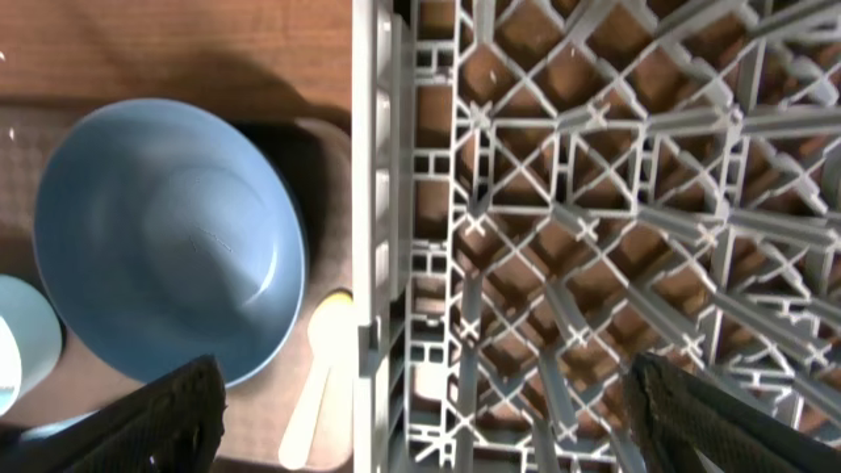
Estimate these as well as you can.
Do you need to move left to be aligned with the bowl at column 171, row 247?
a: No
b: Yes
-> b
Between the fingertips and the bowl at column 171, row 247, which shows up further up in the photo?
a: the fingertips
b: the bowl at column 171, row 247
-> b
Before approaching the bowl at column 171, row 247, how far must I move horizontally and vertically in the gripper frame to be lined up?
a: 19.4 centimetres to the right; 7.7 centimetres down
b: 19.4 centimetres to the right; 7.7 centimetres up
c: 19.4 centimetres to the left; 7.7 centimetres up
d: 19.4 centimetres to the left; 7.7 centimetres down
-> d
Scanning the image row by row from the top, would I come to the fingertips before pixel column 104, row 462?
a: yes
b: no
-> a
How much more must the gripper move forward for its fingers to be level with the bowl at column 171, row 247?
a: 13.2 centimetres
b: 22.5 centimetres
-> b
